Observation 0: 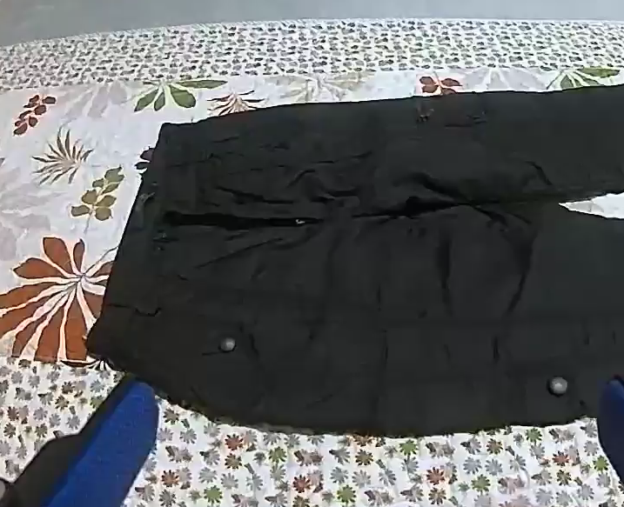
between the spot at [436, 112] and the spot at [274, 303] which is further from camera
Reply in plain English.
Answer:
The spot at [436, 112] is deeper.
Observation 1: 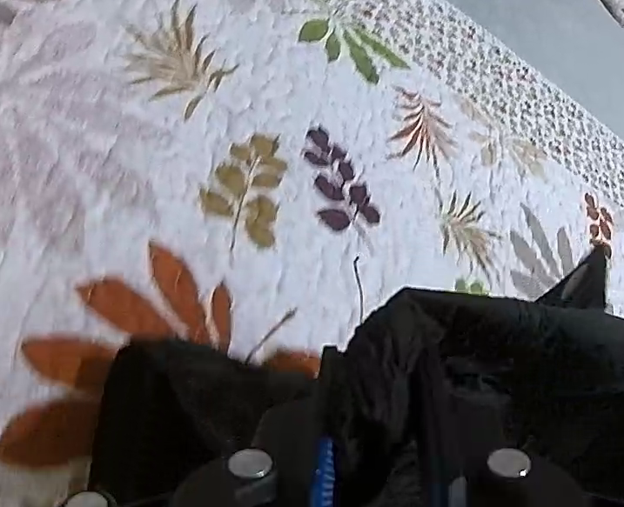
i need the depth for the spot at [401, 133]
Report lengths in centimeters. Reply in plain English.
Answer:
Somewhere near 46.6 centimetres.
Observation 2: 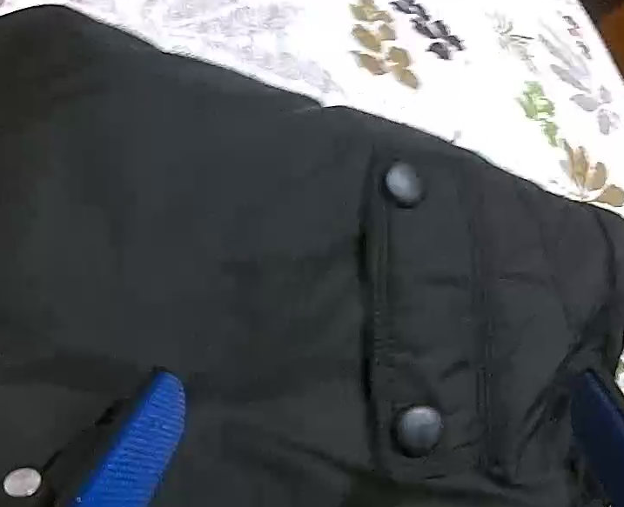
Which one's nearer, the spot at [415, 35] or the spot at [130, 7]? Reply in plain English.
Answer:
The spot at [130, 7] is nearer the lens.
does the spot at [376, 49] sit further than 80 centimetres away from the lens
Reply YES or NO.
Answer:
NO.
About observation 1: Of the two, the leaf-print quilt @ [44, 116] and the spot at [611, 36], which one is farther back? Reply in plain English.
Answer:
The spot at [611, 36], by depth.
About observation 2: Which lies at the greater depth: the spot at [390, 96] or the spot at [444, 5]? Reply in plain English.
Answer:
The farther one is the spot at [444, 5].
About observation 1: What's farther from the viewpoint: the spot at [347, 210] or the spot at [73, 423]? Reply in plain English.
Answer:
I'd go with the spot at [347, 210].
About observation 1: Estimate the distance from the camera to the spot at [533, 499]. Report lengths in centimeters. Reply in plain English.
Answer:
I'd say 6.6 centimetres.
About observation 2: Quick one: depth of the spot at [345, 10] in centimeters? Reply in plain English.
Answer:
I'd say 36.1 centimetres.
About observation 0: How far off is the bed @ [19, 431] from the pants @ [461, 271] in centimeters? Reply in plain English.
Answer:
roughly 42.6 centimetres
